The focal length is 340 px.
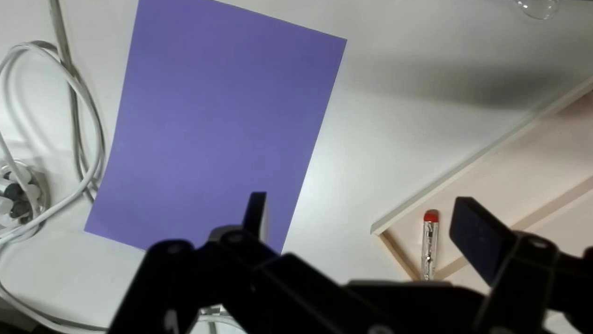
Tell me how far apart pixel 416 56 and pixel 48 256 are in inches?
22.75

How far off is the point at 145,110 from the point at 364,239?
12.69 inches

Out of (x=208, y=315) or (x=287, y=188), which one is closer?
(x=287, y=188)

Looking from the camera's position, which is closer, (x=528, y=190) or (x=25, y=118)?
(x=528, y=190)

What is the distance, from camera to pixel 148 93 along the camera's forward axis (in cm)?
43.8

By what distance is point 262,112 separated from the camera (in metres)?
0.416

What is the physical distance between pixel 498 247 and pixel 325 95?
0.298m

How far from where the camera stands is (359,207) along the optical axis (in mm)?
412

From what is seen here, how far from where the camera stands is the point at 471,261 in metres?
0.143

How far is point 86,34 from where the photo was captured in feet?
1.443

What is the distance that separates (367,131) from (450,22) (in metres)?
0.140

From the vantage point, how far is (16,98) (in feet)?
1.564

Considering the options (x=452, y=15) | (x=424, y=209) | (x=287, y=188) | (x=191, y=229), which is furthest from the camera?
(x=191, y=229)

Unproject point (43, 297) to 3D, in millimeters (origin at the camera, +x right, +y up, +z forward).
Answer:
(-390, -201, 531)

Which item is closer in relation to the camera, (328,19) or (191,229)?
(328,19)

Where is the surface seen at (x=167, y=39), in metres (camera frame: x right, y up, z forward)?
(-0.157, 0.156, 0.421)

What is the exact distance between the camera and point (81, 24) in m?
0.439

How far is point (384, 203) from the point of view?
1.332ft

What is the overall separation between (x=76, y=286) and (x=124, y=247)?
112 millimetres

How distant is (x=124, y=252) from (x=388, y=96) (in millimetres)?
413

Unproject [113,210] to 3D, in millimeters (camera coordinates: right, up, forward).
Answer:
(-255, -61, 479)

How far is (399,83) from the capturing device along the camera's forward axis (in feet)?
1.249

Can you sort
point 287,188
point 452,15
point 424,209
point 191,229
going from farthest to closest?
point 191,229
point 287,188
point 424,209
point 452,15
